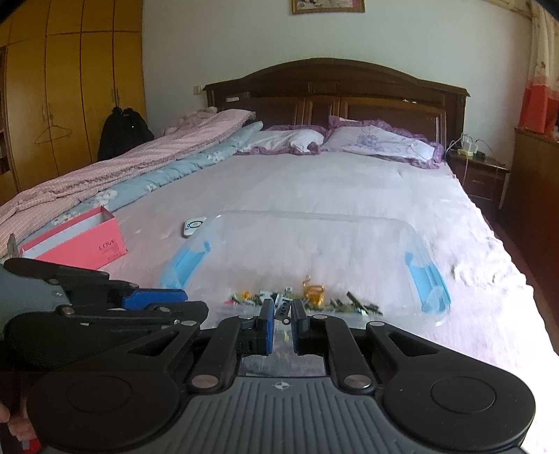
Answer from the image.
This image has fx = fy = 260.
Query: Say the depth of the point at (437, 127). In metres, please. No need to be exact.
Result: 1.41
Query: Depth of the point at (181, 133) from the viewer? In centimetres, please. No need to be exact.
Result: 143
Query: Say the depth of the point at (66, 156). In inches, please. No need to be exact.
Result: 66
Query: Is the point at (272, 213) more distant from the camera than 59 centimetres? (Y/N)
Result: N
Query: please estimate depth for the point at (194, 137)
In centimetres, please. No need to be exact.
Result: 135
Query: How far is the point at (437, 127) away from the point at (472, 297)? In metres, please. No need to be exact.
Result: 1.54
